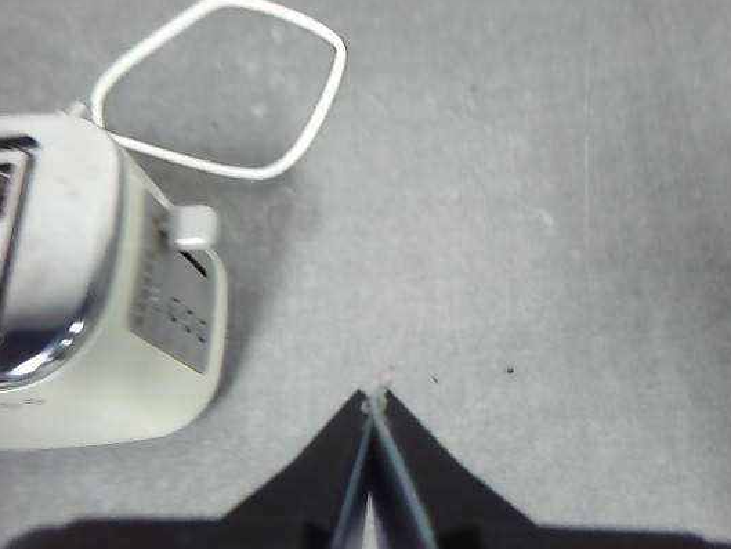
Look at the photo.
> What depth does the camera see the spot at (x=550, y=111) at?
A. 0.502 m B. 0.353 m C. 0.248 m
A. 0.502 m
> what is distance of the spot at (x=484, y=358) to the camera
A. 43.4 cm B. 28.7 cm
A. 43.4 cm
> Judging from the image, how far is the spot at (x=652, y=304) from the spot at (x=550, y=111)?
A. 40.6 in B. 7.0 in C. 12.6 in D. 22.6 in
B. 7.0 in
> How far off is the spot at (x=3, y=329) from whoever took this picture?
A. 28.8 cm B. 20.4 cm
A. 28.8 cm
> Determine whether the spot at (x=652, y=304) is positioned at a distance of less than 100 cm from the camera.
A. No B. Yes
B. Yes
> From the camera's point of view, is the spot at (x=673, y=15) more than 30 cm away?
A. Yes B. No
A. Yes
